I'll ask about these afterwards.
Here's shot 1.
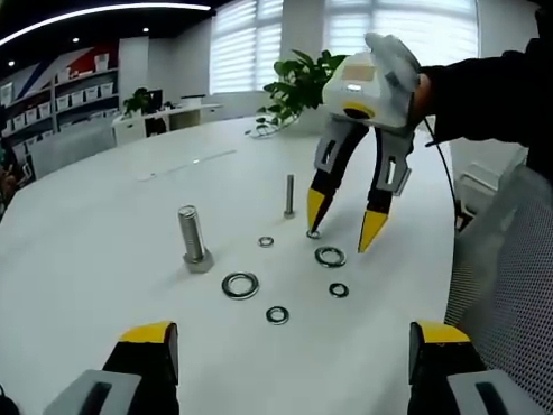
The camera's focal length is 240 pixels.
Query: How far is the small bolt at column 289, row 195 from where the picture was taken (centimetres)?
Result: approximately 32 cm
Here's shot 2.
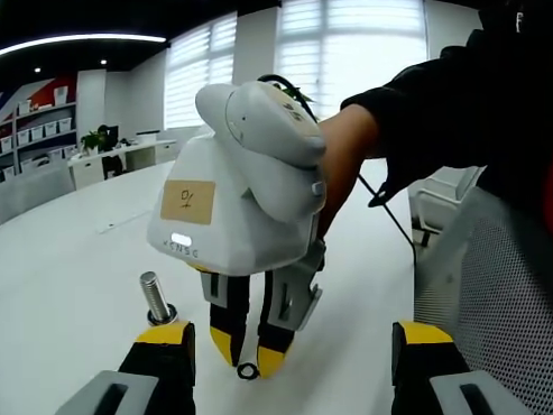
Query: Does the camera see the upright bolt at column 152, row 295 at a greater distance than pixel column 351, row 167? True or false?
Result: true
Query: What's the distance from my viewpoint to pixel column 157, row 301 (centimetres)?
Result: approximately 20 cm
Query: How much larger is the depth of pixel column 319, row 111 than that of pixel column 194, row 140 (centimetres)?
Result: approximately 235 cm
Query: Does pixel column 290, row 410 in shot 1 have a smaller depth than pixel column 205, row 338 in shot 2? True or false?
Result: true
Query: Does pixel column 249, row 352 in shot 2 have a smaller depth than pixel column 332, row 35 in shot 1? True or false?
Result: true
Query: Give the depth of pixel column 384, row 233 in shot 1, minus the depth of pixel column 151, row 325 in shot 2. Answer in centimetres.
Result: 10 cm
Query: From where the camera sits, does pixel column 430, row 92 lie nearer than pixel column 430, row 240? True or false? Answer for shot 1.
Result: true
